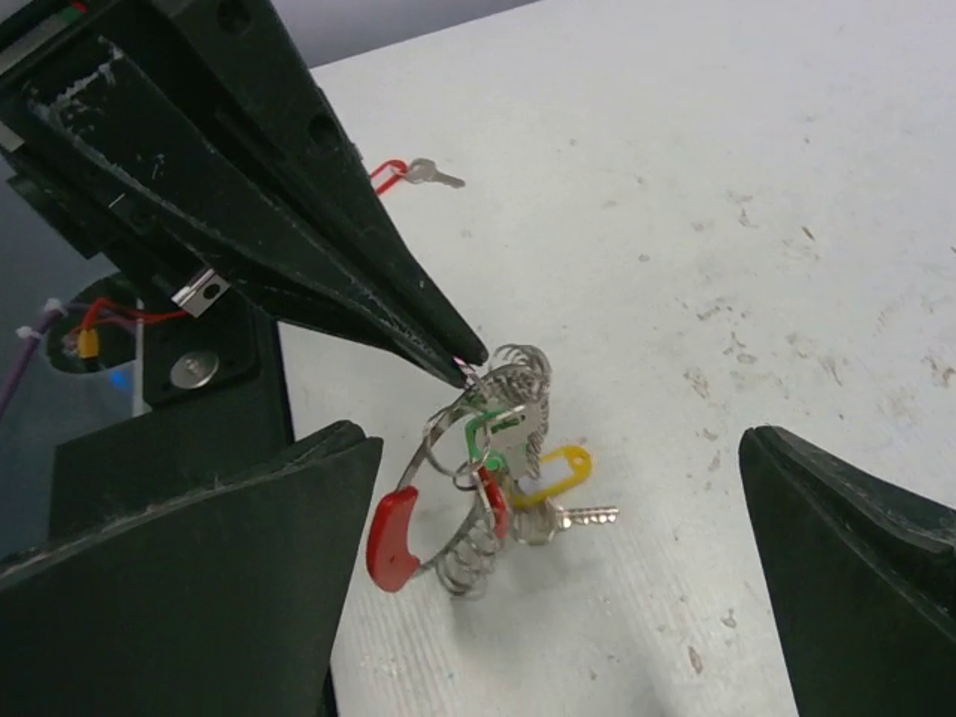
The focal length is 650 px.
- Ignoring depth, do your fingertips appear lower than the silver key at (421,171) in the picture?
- Yep.
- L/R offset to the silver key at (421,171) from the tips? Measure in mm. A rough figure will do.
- I'd say 110 millimeters to the left.
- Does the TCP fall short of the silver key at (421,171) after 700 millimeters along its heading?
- nope
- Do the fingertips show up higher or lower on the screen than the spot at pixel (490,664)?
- The fingertips are higher in the picture.
